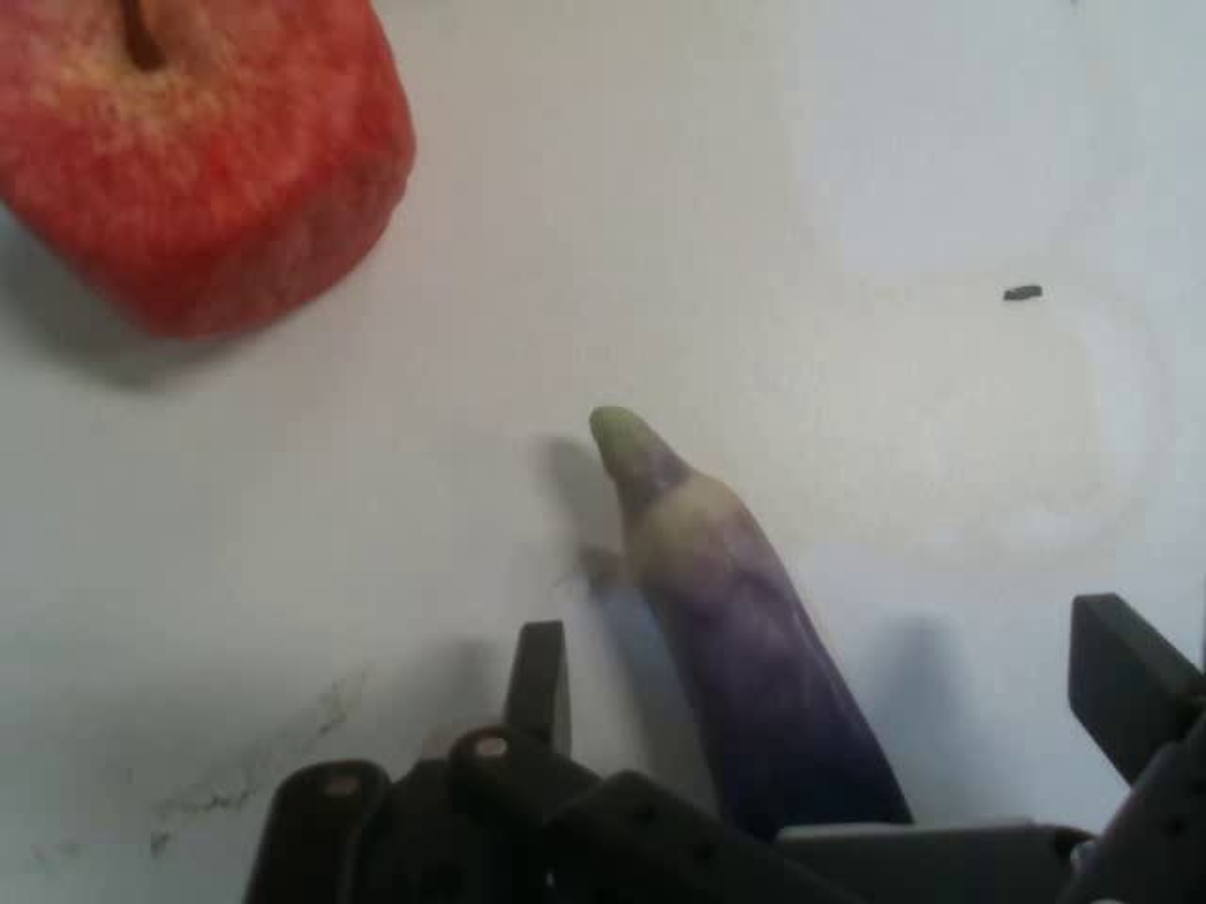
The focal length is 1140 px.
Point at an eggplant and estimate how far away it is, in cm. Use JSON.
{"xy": [794, 754], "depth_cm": 19.1}
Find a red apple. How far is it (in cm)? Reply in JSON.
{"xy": [208, 151], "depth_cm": 16.6}
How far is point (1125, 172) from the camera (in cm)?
24.2
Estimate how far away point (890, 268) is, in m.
0.237
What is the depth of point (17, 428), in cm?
21.9
